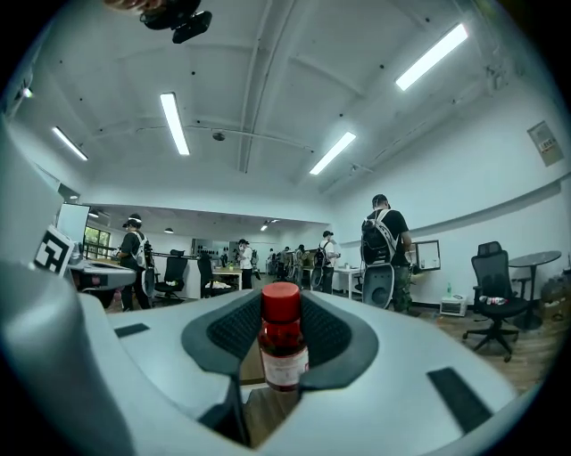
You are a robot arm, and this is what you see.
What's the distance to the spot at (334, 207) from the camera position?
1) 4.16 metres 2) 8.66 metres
1)
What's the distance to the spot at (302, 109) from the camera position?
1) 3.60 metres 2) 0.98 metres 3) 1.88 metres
3)
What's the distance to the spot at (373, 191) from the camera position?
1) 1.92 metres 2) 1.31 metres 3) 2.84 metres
3)
